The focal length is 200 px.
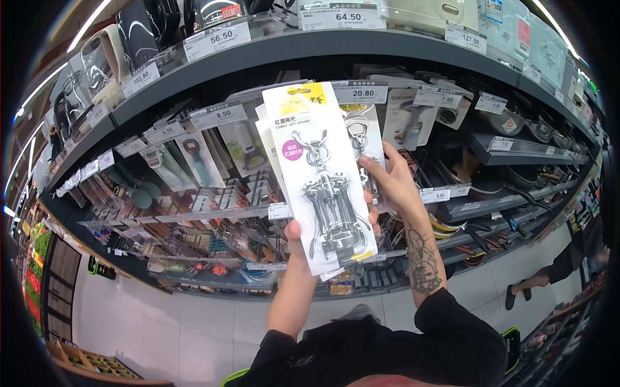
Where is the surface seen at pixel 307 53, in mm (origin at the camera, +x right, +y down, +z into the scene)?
(-5, -198, 223)

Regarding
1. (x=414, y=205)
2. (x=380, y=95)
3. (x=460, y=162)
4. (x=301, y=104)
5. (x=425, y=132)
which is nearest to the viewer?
(x=301, y=104)

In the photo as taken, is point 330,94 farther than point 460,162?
No

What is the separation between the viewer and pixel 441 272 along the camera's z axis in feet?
1.074

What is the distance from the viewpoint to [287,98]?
217mm

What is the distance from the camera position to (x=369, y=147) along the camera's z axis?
13.13 inches

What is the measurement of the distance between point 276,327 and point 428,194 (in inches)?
18.88

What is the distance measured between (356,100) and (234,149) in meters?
0.293

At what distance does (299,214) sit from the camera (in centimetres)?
22.8

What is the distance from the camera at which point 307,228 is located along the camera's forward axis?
0.230 m

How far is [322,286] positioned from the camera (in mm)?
1314

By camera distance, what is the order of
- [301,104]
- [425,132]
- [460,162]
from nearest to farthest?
[301,104] < [425,132] < [460,162]

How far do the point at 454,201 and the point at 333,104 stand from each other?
568mm

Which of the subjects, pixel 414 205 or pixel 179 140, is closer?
pixel 414 205

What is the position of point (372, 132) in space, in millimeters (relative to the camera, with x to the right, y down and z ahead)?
(108, -114, 330)

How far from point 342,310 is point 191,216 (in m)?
0.874

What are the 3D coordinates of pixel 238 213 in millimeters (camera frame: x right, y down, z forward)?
(-185, 44, 489)

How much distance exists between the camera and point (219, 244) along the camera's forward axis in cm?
87.5

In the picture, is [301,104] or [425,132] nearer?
[301,104]

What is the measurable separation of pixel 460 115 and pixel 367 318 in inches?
29.42

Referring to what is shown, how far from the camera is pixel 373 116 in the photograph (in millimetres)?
323

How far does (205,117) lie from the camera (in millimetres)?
278

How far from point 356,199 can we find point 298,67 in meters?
0.489
